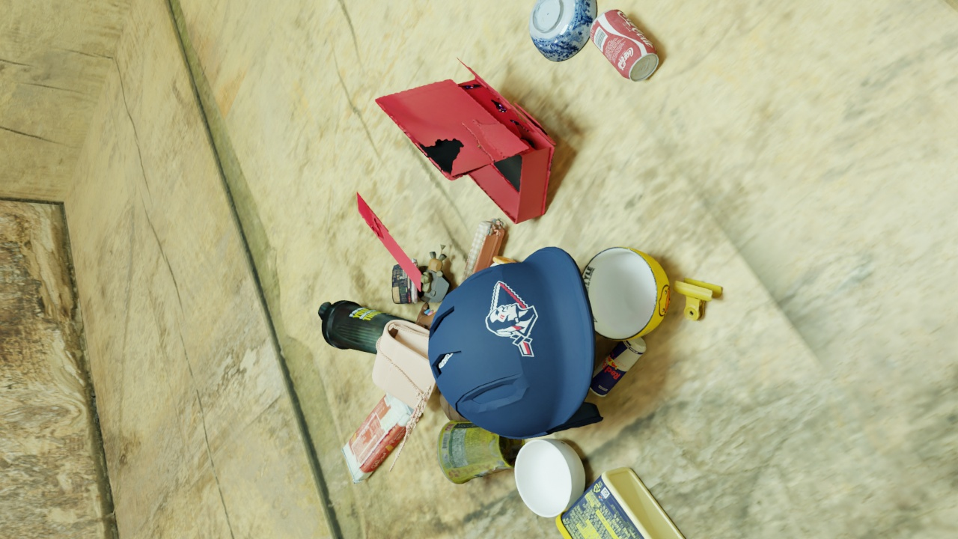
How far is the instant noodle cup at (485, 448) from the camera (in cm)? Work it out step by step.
Edges: (437, 443), (523, 443)
Real size across the line of sight ≈ 13.1 cm
Size in the image = 523 - 437 = 86 px
Focal length ≈ 690 px
Depth = focal length × real size / size in the image = 690 × 13.1 / 86 = 105.1 cm
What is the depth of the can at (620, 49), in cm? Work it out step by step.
Edges: (596, 17), (650, 76)
Real size across the line of sight ≈ 10.5 cm
Size in the image = √((650 - 596)² + (76 - 17)²) = 80 px
Depth = focal length × real size / size in the image = 690 × 10.5 / 80 = 90.6 cm
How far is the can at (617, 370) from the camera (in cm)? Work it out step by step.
Edges: (641, 337), (591, 391)
Real size across the line of sight ≈ 9.6 cm
Size in the image = √((641 - 591)² + (391 - 337)²) = 74 px
Depth = focal length × real size / size in the image = 690 × 9.6 / 74 = 89.5 cm
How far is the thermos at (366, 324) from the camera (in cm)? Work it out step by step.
Edges: (318, 310), (404, 319)
Real size across the line of sight ≈ 16.1 cm
Size in the image = √((404 - 318)² + (319 - 310)²) = 86 px
Depth = focal length × real size / size in the image = 690 × 16.1 / 86 = 129.2 cm
